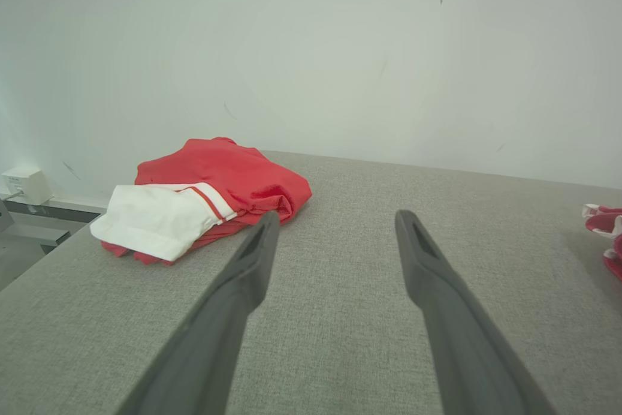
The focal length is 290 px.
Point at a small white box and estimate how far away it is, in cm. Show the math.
Pixel: (24, 184)
Edge pixels: (23, 165), (30, 205)
Size in the image = sqrt((30 - 23)^2 + (205 - 165)^2) = 41 px
Actual size ≈ 11.0 cm
Depth = focal length * actual size / size in the image = 290 * 11.0 / 41 = 77.8 cm
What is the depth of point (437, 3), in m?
0.497
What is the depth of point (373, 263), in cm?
26.0
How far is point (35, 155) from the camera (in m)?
0.727
